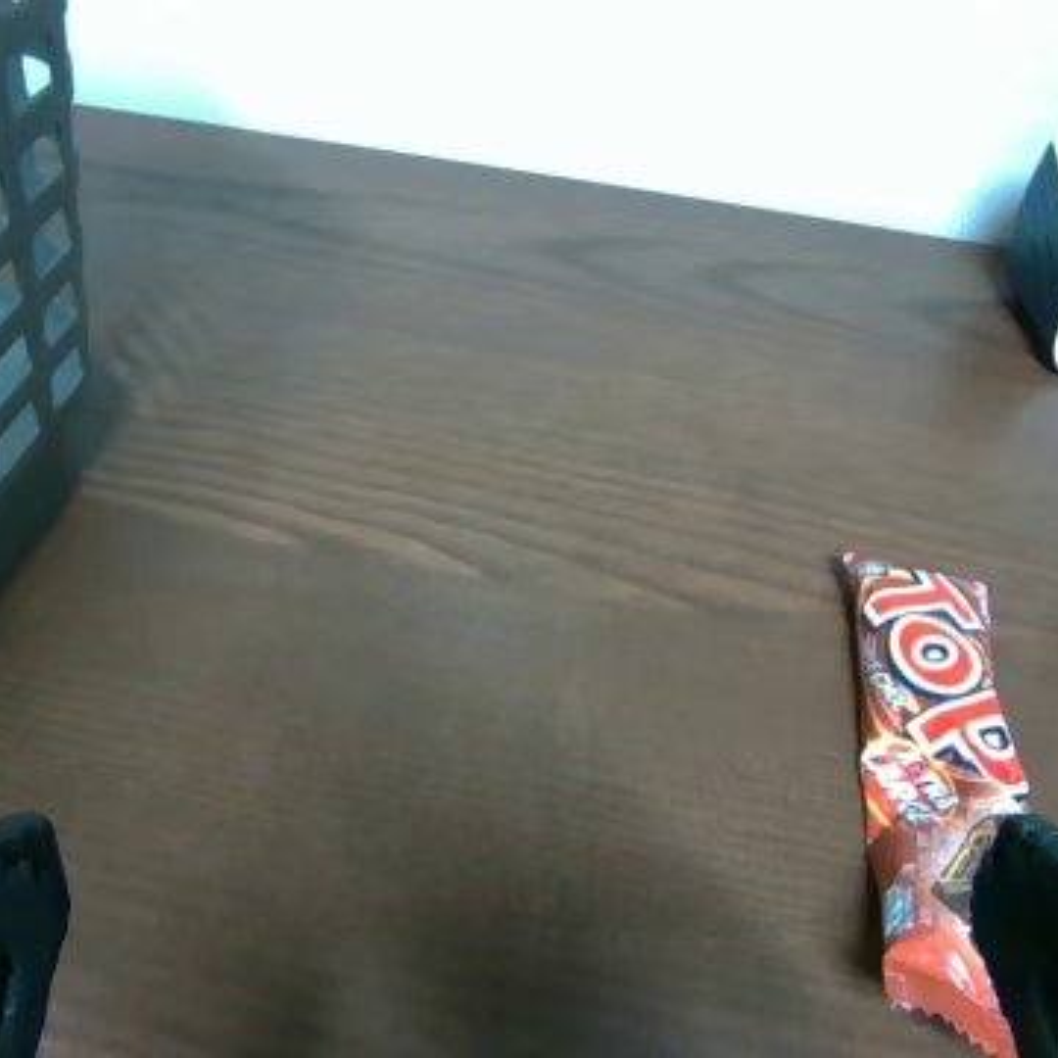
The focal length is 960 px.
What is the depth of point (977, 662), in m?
0.29
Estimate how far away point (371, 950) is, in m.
0.23
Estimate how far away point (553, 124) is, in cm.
56.3
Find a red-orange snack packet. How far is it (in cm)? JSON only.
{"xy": [938, 768], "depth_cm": 26.9}
